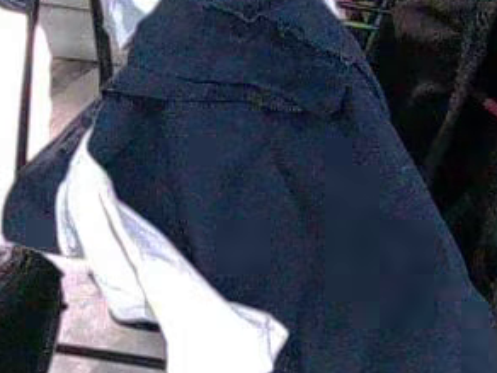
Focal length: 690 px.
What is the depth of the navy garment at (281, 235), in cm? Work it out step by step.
Physical size ≈ 12.8 cm
Edges: (203, 274), (416, 168)
Size in the image = sqrt((416 - 203)^2 + (274 - 168)^2) = 238 px
Distance = focal length * physical size / size in the image = 690 * 12.8 / 238 = 37.1 cm
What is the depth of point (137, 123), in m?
0.356
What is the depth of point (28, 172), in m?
0.370
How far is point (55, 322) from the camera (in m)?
0.102
